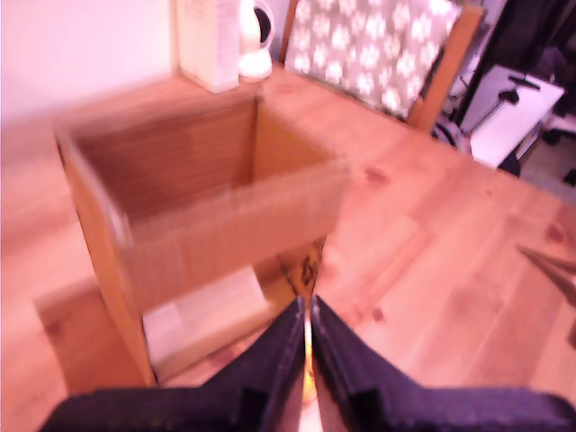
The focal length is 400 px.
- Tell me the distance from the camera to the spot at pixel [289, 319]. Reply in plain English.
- 110 mm from the camera.
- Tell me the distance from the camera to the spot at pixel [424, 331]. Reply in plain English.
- 379 mm from the camera.
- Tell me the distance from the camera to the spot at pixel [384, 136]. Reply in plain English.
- 627 mm from the camera.
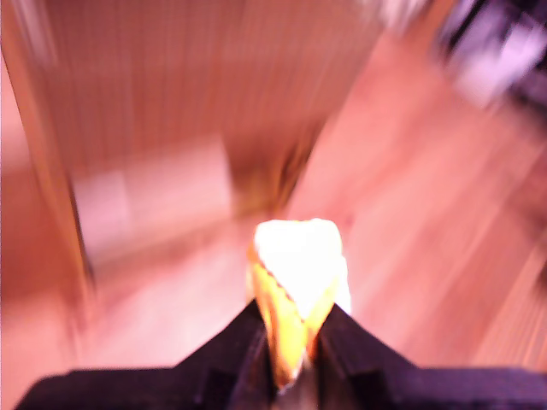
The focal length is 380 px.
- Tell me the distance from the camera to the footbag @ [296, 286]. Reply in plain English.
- 96 mm from the camera.
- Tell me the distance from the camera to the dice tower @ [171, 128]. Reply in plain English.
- 169 mm from the camera.
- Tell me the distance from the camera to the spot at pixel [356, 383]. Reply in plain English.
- 68 mm from the camera.
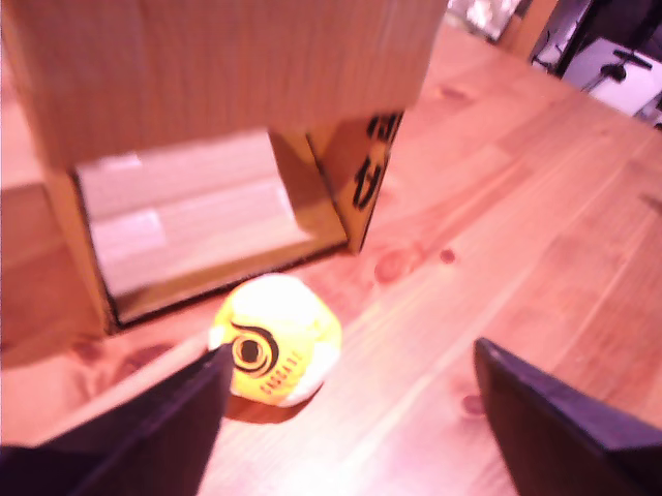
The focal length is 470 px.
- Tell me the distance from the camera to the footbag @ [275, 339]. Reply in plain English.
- 188 mm from the camera.
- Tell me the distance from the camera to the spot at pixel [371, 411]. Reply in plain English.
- 225 mm from the camera.
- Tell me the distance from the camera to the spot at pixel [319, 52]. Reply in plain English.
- 176 mm from the camera.
